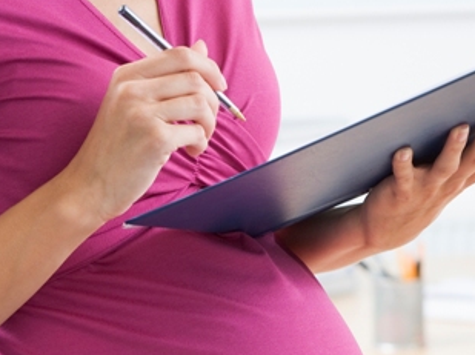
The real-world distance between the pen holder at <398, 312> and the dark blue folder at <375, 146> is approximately 1.2 meters.
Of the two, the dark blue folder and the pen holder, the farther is the pen holder.
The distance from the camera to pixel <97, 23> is 1.5 meters.
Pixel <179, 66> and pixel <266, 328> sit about 0.2 meters from each other.
